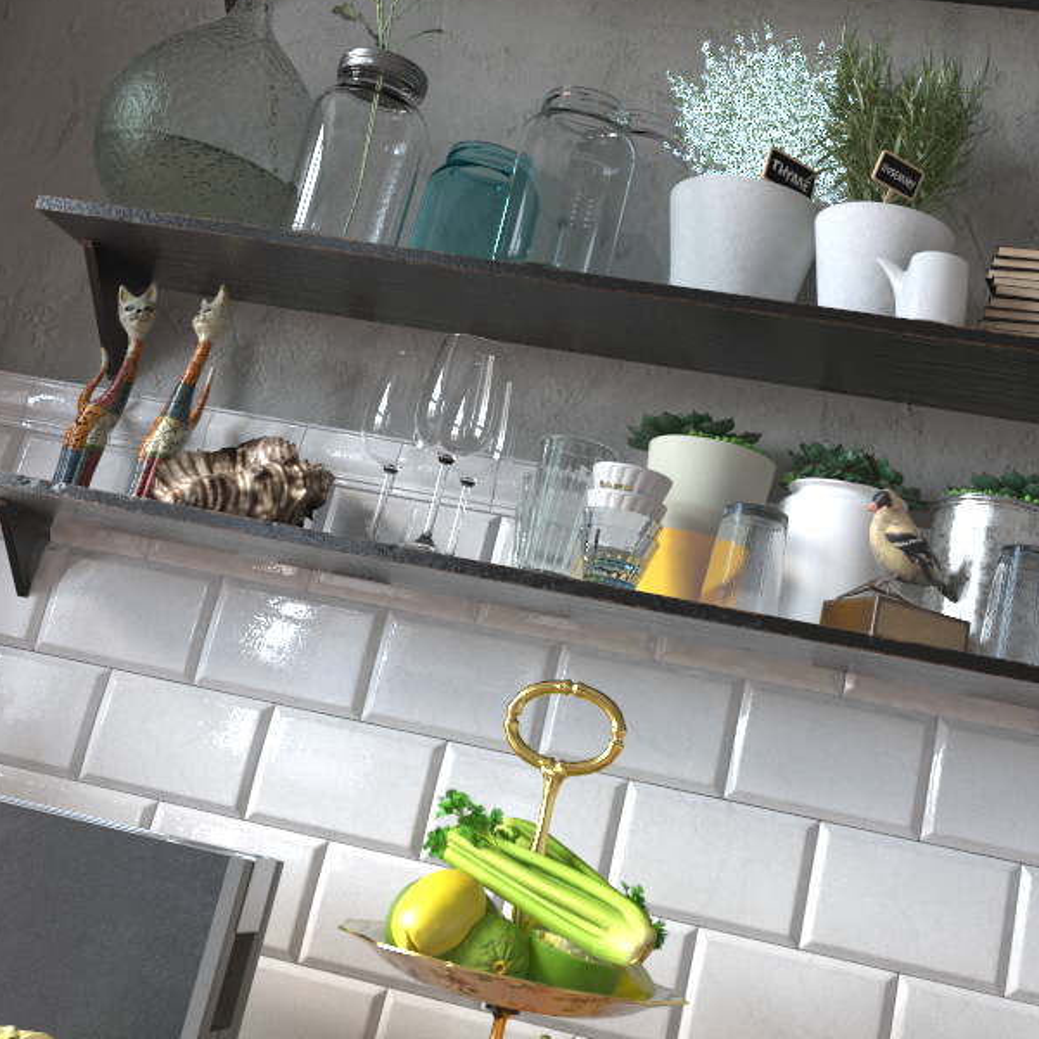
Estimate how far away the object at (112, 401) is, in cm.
168.4
